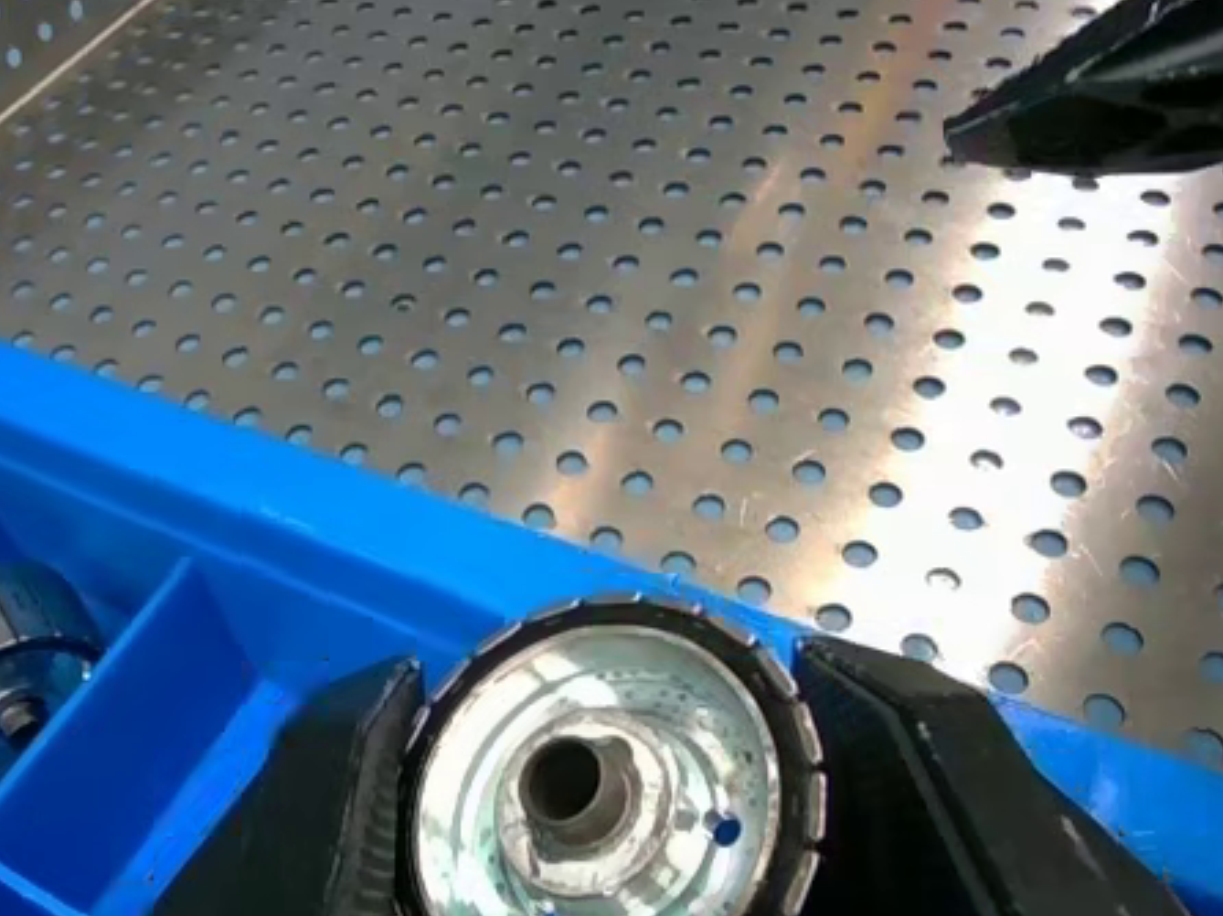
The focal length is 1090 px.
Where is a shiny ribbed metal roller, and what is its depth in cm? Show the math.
Position in the image: (618, 802)
Endpoints: (407, 826), (824, 826)
Span in pixels = 824 - 407 = 417 px
True span ≈ 3.3 cm
Distance from the camera = focal length * true span / span in pixels = 1090 * 3.3 / 417 = 8.6 cm
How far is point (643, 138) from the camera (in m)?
0.302
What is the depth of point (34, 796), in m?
0.150
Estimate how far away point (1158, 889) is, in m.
0.066
